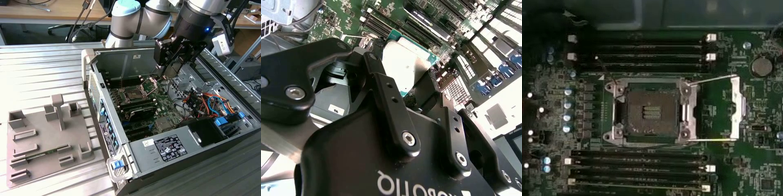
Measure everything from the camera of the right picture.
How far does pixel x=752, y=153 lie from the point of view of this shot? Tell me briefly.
Pixel x=752, y=153 lies at roughly 359 mm from the camera.
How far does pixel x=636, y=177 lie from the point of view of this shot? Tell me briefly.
Pixel x=636, y=177 lies at roughly 351 mm from the camera.
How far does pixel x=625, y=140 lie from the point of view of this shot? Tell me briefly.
Pixel x=625, y=140 lies at roughly 359 mm from the camera.
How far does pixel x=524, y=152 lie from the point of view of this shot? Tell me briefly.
Pixel x=524, y=152 lies at roughly 351 mm from the camera.
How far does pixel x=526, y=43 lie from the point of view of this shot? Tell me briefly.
Pixel x=526, y=43 lies at roughly 376 mm from the camera.
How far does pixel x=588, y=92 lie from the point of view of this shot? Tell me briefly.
Pixel x=588, y=92 lies at roughly 367 mm from the camera.
